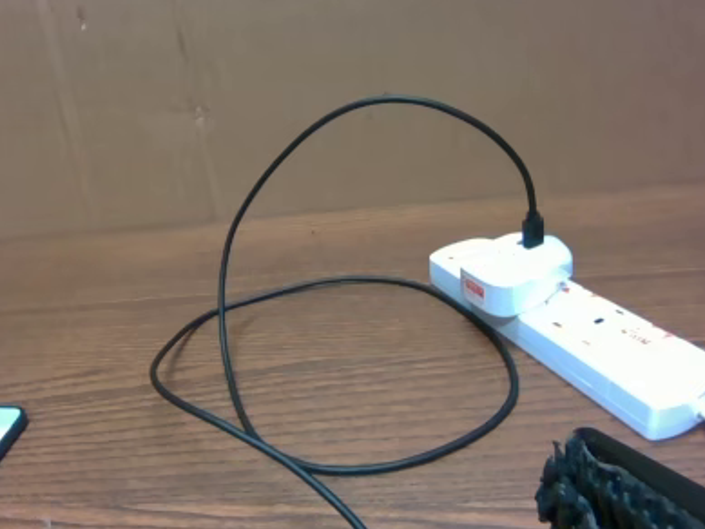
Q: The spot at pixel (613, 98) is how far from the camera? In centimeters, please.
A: 58 cm
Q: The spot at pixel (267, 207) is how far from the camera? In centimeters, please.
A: 63 cm
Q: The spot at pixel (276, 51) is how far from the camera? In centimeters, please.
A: 56 cm
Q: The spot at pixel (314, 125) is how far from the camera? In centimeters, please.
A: 55 cm
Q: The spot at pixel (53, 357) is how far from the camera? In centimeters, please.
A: 44 cm
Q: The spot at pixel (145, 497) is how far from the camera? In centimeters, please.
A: 32 cm
